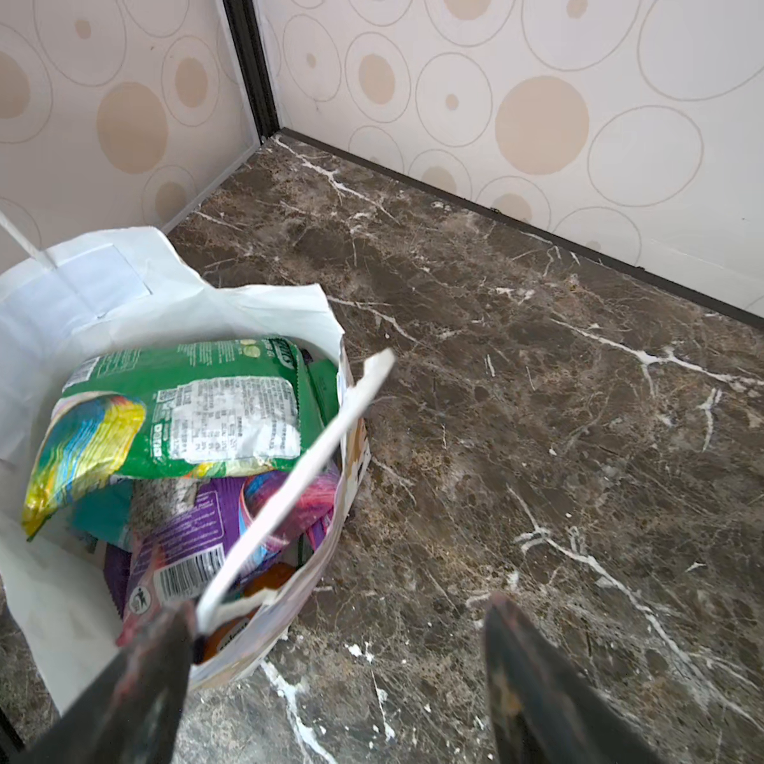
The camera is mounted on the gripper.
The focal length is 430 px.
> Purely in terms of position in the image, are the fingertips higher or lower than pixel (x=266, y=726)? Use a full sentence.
The fingertips are higher in the image.
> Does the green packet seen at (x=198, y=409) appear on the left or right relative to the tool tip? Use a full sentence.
To center on the green packet seen at (x=198, y=409), the arm must translate left.
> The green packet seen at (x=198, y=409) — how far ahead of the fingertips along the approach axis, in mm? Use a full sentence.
Only counting the approach direction, the green packet seen at (x=198, y=409) is forward of the fingertip plane by 125mm.
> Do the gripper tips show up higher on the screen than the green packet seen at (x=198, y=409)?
No.
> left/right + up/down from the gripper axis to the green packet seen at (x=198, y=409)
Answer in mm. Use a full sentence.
Aligning the claw with the green packet seen at (x=198, y=409) in the tool frame takes 67mm left and 23mm down.
